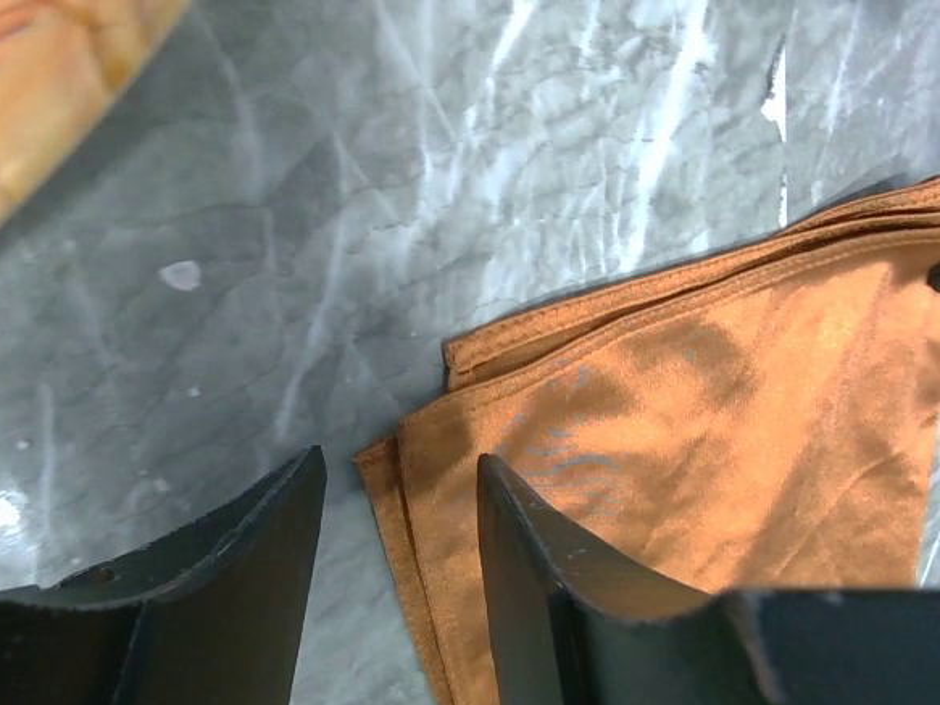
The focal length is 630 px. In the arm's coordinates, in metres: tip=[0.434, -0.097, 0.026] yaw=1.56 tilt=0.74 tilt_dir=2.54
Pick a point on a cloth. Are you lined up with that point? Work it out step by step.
Cloth: at (726, 412)
Spot straight below the gripper: (377, 449)
Offset right in the image ≈ 0.132 m
Offset up in the image ≈ -0.009 m (as if seen from straight overhead; perspective puts the point's pixel above the landing spot)
Image right, in the arm's axes = (cos(yaw), sin(yaw)) = (cos(1.56), sin(1.56)) = (0.011, 1.000)
Image up, in the arm's axes = (-sin(yaw), cos(yaw)) = (-1.000, 0.011)
Move = offset right * image right + offset up * image up = 0.132 * (0.011, 1.000) + (-0.009) * (-1.000, 0.011) = (0.010, 0.132) m
Target = tip + move = (0.434, -0.097) + (0.010, 0.132) = (0.444, 0.035) m
Distance to move = sqrt(0.010^2 + 0.132^2) = 0.132 m
Lined up (within 0.02 m)? 0.132 >= 0.02, so no
